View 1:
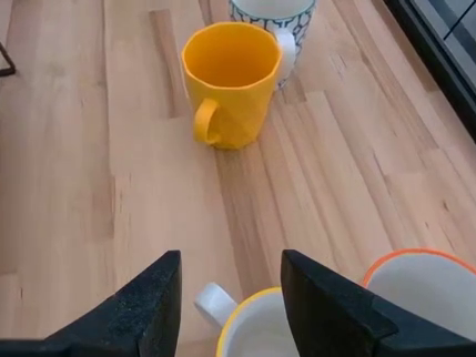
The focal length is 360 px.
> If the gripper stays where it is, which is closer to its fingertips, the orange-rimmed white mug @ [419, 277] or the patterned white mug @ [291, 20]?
The orange-rimmed white mug.
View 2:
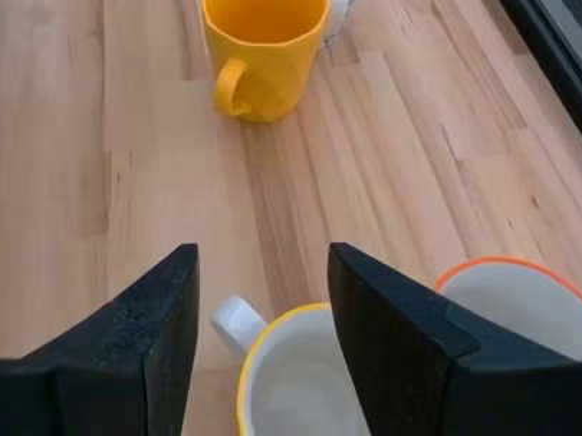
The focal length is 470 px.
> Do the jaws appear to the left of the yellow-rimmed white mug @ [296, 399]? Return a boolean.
True
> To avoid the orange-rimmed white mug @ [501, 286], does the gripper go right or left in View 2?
Left.
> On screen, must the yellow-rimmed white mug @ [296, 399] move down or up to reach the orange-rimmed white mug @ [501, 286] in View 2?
Up.
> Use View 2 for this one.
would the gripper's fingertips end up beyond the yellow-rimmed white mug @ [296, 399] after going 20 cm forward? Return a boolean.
True
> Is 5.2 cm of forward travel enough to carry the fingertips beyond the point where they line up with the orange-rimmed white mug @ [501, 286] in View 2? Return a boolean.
False
